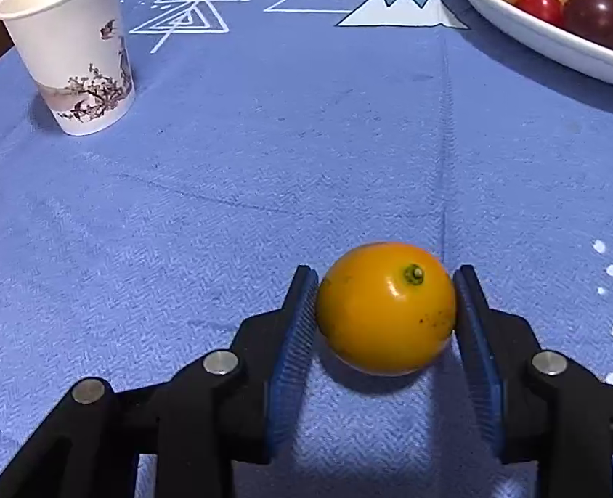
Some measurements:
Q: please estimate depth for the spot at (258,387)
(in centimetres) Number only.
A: 8.1
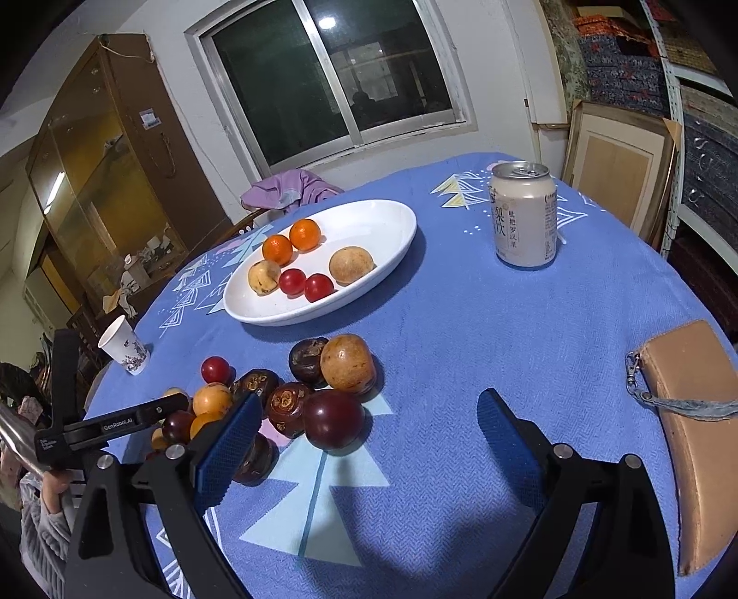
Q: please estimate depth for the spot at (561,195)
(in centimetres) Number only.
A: 29.5
